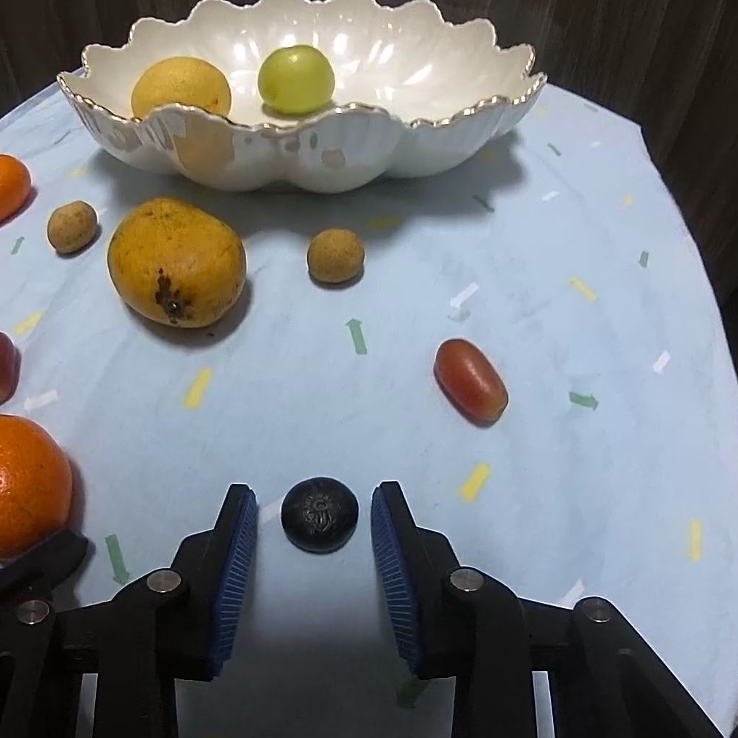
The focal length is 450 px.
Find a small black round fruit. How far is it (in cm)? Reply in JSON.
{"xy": [320, 509], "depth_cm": 11.8}
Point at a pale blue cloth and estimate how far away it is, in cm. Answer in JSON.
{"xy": [626, 499], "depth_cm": 12.1}
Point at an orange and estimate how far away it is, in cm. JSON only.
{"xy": [6, 473], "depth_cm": 10.0}
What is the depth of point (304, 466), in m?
0.134
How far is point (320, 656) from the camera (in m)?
0.103
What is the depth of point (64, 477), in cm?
11.7
